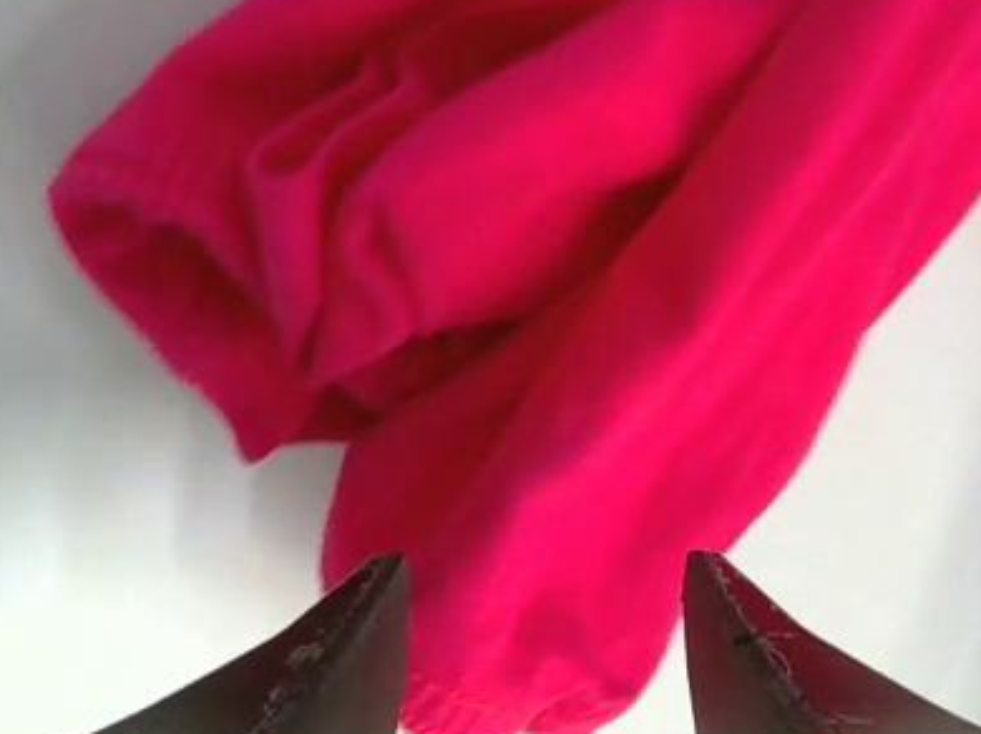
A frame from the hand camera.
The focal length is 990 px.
**Question:** from the fingertips, is the cloth at (542, 197) under 120 mm away
Reply YES or NO.
**Answer:** YES

